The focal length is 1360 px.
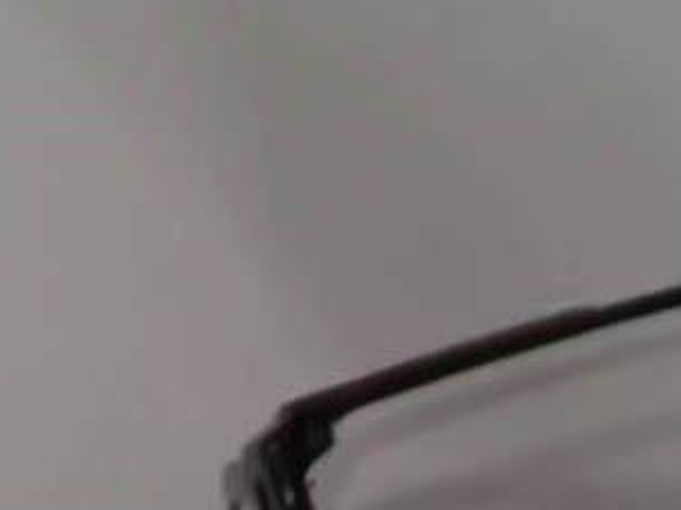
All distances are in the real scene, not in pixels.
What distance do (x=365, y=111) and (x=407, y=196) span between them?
0.046 feet

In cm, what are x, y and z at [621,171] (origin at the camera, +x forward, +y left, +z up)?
(20.8, -4.3, 1.3)

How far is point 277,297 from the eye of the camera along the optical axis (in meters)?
0.193

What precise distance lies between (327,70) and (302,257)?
1.08 inches

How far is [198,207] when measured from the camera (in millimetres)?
192

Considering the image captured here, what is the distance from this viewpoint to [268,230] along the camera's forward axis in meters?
0.194

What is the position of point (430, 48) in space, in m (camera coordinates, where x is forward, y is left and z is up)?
(0.202, -0.013, 0.031)

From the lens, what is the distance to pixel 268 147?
19.5 cm

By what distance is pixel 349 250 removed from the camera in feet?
0.645

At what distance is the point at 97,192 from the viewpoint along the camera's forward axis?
18.8 centimetres

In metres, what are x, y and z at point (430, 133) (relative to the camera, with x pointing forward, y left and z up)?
(0.201, -0.013, 0.018)

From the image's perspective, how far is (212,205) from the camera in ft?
0.630

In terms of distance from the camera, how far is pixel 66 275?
18.7cm

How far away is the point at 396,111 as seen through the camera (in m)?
0.200

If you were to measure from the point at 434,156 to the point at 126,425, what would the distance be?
59 mm
